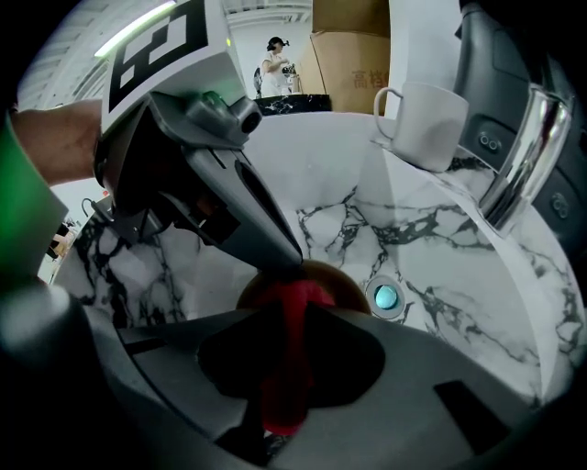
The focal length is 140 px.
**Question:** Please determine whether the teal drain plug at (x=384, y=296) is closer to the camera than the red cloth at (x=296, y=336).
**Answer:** No

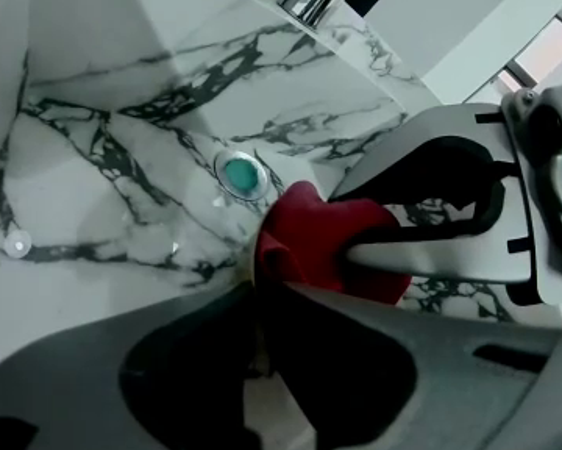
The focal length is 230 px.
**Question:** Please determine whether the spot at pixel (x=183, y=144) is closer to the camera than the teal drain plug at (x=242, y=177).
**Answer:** Yes

